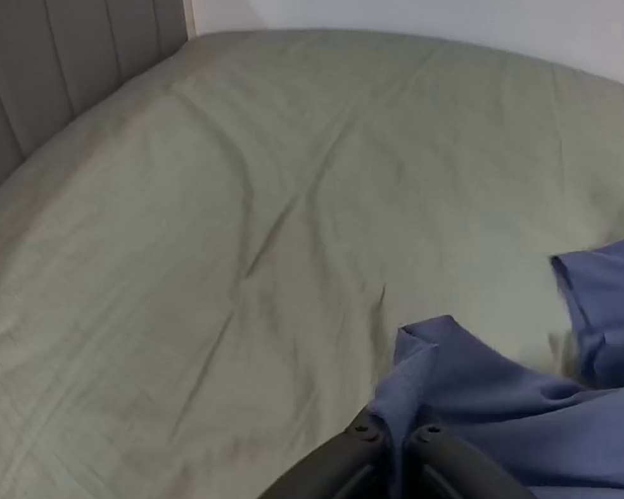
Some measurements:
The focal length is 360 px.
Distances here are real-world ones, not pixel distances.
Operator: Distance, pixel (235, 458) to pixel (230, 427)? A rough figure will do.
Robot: As the crow flies, pixel (235, 458) to pixel (230, 427) is 2 centimeters.
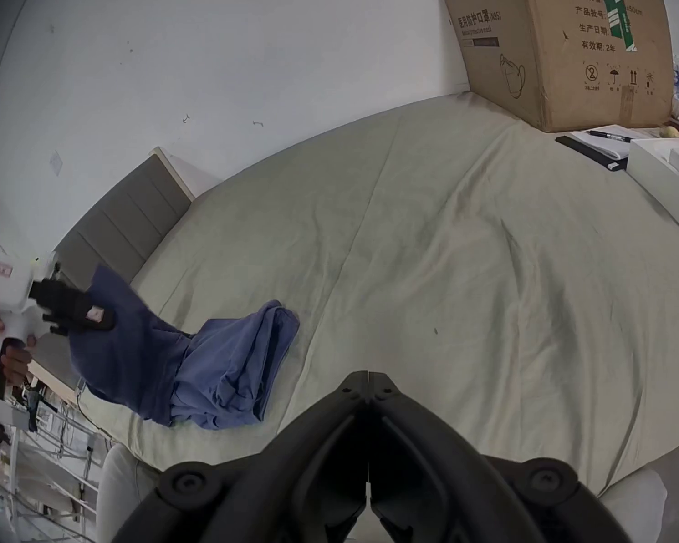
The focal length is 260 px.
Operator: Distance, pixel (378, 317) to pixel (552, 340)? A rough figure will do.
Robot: As the crow flies, pixel (378, 317) to pixel (552, 340) is 18 centimeters.
